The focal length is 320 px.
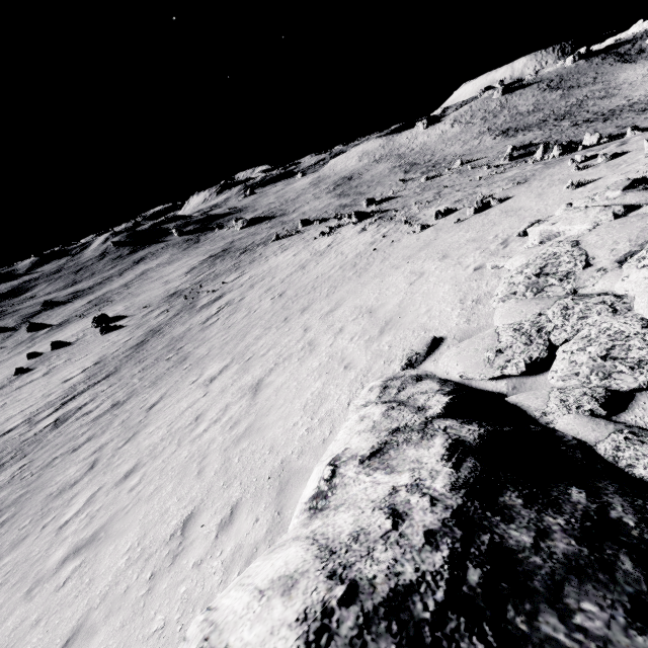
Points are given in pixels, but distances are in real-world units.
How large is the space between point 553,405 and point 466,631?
286cm

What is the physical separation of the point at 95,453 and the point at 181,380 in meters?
3.78

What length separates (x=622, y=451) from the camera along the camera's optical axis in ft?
9.84

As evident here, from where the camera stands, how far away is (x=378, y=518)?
8.66 ft

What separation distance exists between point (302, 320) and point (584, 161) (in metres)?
12.4

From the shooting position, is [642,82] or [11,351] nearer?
[11,351]

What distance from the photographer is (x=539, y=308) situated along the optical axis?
5176 millimetres

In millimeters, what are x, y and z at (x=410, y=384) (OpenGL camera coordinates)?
(1419, -988, -5312)

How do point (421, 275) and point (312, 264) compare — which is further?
point (312, 264)

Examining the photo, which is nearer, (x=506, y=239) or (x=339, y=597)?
(x=339, y=597)

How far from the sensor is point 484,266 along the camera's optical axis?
8.18m

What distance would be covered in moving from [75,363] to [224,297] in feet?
38.7

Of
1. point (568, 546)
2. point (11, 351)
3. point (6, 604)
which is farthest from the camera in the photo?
point (11, 351)

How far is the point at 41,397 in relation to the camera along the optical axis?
19.8 m

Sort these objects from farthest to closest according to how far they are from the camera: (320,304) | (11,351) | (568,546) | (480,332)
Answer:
(11,351) > (320,304) > (480,332) > (568,546)

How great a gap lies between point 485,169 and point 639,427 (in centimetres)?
4368

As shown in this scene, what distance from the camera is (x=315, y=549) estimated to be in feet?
8.12

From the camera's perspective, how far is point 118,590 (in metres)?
5.66

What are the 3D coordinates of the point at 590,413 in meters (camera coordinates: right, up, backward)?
(2.89, -0.97, -3.51)

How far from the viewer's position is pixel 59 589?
21.4ft

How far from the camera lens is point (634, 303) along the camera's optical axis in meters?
4.21

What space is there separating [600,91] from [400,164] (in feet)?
134

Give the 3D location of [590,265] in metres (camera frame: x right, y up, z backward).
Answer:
(4.43, 0.97, -5.38)
